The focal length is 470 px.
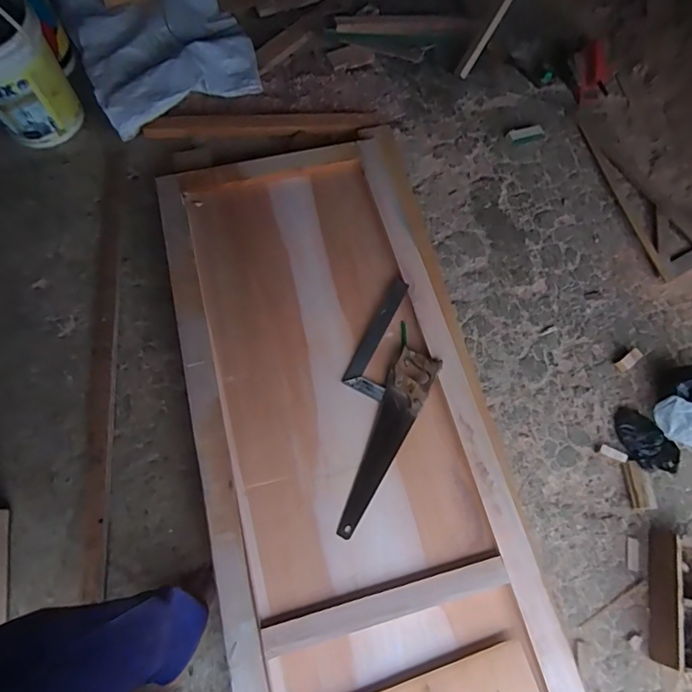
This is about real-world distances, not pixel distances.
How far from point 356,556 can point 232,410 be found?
483 mm

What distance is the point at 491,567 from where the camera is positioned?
1100 mm

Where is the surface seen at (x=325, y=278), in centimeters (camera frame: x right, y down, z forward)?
(-6.3, -20.5, 140.7)

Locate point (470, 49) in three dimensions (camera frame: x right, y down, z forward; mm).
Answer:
(478, -1135, 1780)

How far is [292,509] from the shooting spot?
116.8cm

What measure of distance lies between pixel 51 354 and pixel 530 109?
1867mm

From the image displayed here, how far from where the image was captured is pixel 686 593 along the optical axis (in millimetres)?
1133

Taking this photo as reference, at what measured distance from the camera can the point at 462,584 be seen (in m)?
1.086

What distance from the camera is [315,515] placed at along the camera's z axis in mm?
1163

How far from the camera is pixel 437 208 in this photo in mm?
1609

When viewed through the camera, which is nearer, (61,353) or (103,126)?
(61,353)

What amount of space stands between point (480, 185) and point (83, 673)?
1667 millimetres

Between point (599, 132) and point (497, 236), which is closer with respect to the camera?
point (497, 236)

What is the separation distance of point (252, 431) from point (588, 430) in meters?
0.951

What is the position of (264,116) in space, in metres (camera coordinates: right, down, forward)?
(-0.290, -0.817, 1.653)

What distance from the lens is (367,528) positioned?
114.9cm

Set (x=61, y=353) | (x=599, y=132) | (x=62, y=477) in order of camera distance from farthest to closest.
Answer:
(x=599, y=132), (x=61, y=353), (x=62, y=477)

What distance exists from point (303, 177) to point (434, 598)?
4.087 feet

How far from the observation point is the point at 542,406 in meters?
1.359

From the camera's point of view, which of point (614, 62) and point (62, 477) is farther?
point (614, 62)

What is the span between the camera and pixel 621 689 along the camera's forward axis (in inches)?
43.50

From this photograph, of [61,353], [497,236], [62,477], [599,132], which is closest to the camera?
[62,477]

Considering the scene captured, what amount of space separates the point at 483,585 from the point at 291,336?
2.613 feet
